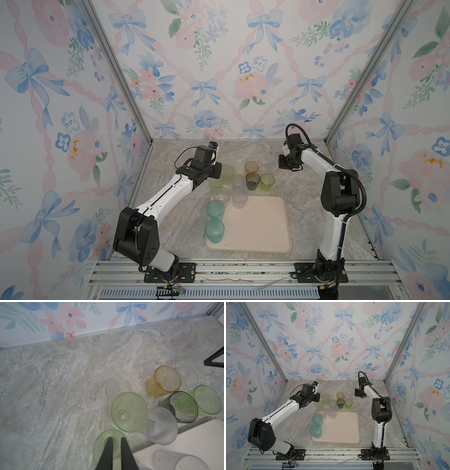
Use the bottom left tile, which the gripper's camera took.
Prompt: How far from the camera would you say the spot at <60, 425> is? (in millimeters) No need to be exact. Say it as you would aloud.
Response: Two hundred sixty-seven millimetres.

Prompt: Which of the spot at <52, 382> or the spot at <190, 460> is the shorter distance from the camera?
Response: The spot at <190, 460>.

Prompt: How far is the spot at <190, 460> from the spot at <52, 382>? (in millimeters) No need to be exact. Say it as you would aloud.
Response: Three hundred eighty-seven millimetres.

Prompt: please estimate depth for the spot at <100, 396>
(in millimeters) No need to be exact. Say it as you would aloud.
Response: Three hundred one millimetres.

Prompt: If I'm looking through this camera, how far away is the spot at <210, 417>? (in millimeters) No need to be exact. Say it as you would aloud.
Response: Two hundred eighty-eight millimetres.

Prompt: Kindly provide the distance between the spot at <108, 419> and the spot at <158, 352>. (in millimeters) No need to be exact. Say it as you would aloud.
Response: Three hundred fourteen millimetres.

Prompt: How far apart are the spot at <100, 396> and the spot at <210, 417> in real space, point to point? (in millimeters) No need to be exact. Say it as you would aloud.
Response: Three hundred sixty-eight millimetres.

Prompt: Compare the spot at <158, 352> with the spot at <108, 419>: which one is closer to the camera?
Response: The spot at <108, 419>.

